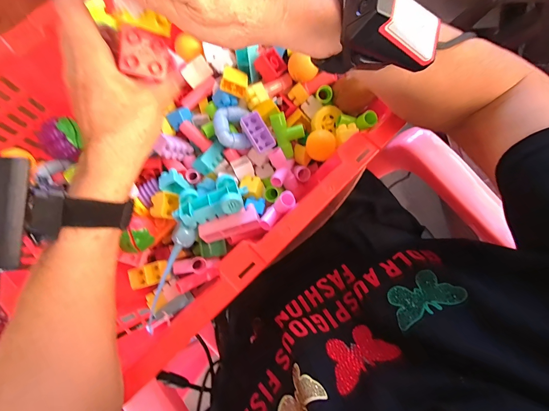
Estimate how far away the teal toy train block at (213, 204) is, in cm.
33.9
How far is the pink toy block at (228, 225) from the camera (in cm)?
35.2
